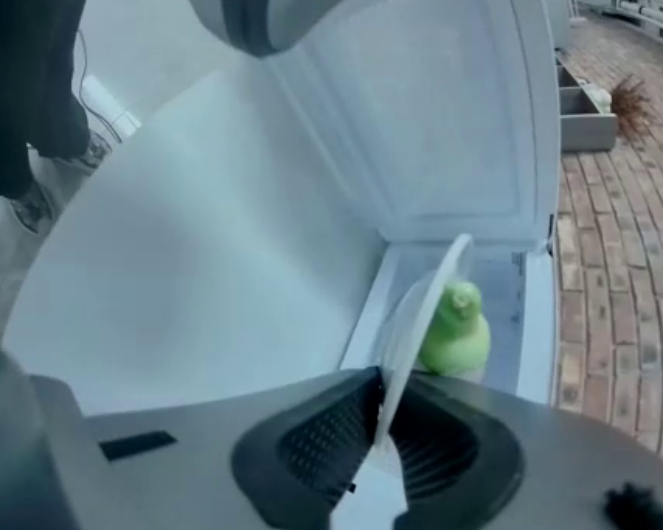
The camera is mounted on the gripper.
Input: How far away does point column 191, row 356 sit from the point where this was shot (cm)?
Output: roughly 18.5 centimetres
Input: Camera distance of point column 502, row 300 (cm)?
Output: roughly 35.8 centimetres
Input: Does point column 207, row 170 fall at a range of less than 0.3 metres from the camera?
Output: yes
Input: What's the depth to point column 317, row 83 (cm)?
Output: roughly 19.5 centimetres
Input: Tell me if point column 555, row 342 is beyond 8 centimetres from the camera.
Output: yes
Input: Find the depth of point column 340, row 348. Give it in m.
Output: roughly 0.308 metres
